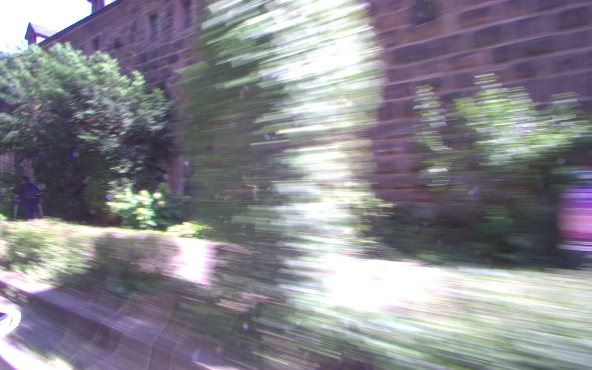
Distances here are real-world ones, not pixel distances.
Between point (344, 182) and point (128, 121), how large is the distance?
10134mm

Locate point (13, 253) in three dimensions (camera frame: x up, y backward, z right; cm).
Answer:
(-100, -487, -429)

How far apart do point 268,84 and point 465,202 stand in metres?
6.33

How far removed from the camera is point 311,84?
191 cm

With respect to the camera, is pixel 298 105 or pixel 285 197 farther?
pixel 285 197

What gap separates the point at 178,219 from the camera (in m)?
11.7

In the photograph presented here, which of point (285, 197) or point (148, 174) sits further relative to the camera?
point (148, 174)

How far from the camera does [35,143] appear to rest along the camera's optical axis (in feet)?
35.1

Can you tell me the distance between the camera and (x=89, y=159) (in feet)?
36.4

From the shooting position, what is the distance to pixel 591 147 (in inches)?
169

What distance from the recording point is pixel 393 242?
6402 millimetres

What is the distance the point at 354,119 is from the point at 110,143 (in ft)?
32.3

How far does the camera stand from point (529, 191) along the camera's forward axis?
17.2 feet

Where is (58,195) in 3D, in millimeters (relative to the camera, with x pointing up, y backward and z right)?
(-411, -12280, -9081)

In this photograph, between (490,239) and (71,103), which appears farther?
(71,103)

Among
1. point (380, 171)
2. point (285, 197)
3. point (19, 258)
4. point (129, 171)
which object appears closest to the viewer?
point (285, 197)

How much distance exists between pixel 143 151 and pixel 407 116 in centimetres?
848

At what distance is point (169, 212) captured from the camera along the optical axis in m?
10.4

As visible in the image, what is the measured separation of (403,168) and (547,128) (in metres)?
3.04

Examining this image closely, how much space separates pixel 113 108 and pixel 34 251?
6887 mm

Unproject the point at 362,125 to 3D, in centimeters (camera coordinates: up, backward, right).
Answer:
(40, -222, 47)

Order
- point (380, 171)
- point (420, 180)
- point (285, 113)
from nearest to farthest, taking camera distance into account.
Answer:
point (285, 113) → point (420, 180) → point (380, 171)

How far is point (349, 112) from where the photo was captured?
233 centimetres
